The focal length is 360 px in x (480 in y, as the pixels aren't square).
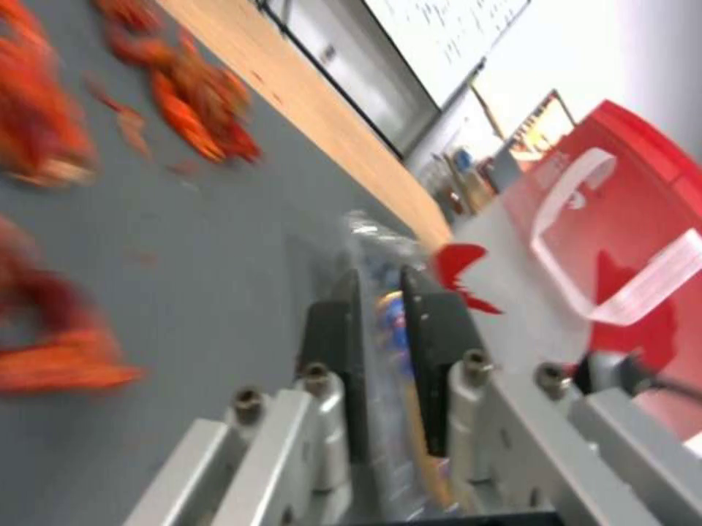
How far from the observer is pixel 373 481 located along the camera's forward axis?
244mm

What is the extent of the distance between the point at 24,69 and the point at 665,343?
47.8cm

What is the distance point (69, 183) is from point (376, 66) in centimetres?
309.3

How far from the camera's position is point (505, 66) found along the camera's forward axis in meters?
2.915

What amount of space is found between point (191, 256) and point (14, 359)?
10.4cm

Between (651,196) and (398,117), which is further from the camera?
(398,117)

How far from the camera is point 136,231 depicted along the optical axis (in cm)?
19.3

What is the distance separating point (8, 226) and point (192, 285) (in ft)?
0.266

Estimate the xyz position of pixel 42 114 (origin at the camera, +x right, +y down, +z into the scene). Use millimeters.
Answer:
(-138, -51, 156)

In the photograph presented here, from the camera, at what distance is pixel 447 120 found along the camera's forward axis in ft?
9.977

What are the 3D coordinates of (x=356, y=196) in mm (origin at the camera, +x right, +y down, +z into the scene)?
(7, -71, 492)

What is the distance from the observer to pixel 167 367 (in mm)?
171

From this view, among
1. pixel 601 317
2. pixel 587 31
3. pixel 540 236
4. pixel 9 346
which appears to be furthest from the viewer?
pixel 587 31

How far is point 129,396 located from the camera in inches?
5.96

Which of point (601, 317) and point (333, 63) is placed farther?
point (333, 63)

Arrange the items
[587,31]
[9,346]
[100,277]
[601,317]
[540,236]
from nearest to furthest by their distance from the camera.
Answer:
1. [9,346]
2. [100,277]
3. [601,317]
4. [540,236]
5. [587,31]

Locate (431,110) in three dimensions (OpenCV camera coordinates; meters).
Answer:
(0.757, -1.105, 3.363)

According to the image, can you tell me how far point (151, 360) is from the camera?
16.6 cm

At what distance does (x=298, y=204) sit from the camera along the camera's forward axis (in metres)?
0.352

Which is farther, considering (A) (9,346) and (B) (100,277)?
(B) (100,277)

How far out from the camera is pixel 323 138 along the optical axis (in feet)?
1.660

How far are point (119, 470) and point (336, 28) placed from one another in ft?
9.669

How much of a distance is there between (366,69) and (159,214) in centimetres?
304.2
